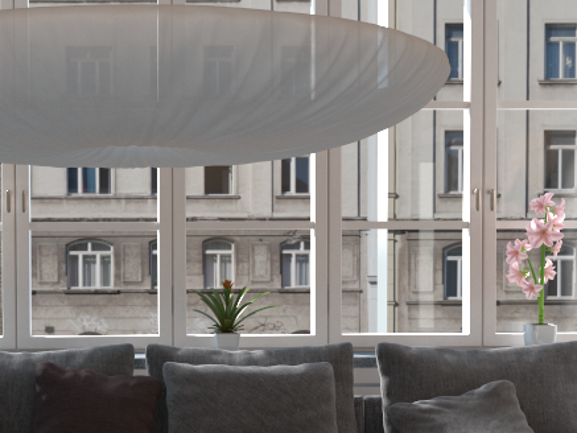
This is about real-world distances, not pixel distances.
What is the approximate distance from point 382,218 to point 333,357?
2419 cm

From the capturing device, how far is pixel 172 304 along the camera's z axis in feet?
16.8

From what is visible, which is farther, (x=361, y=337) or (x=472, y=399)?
(x=361, y=337)

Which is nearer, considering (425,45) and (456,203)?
(425,45)

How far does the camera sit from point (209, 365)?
4.43 m

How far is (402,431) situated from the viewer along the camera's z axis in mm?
4400

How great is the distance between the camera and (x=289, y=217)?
194 feet

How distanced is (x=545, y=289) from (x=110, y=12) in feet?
174

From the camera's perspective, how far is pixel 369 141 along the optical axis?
192 ft

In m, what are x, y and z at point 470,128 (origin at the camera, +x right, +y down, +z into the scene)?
(0.79, -0.38, 5.35)

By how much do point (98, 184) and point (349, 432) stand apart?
57.2 m

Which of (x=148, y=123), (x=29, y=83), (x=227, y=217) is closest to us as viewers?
(x=29, y=83)

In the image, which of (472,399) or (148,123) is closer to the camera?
(148,123)

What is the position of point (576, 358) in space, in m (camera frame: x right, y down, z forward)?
(1.13, 0.56, 4.75)

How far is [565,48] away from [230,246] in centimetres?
1821

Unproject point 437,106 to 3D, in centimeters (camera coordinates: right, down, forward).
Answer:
(65, -48, 534)

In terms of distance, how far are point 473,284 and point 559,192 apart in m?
49.9

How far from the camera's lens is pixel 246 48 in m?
2.16

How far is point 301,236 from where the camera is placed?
5886 centimetres

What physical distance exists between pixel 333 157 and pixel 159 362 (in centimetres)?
131

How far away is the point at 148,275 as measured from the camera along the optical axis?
59994 mm

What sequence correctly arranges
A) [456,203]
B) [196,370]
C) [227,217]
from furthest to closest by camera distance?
1. [227,217]
2. [456,203]
3. [196,370]

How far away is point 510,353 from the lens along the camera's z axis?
4.74 metres
